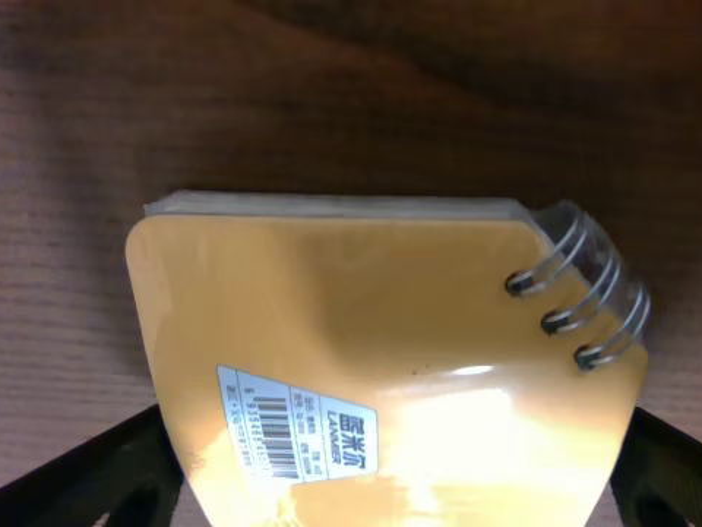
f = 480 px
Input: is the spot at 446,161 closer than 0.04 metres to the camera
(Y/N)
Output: N.
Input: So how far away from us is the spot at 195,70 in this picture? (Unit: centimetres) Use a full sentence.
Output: In this image, the depth of the spot at 195,70 is roughly 7.2 centimetres.
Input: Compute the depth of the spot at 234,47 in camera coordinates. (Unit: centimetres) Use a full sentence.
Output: In camera coordinates, the spot at 234,47 has a depth of 7.0 centimetres.
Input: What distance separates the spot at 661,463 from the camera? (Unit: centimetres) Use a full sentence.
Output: Measured from the camera, the spot at 661,463 is 7.4 centimetres away.
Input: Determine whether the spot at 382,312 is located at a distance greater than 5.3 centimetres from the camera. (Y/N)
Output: Y.
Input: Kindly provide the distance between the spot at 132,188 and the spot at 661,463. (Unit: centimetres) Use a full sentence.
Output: distance from the spot at 132,188 to the spot at 661,463 is roughly 9.9 centimetres
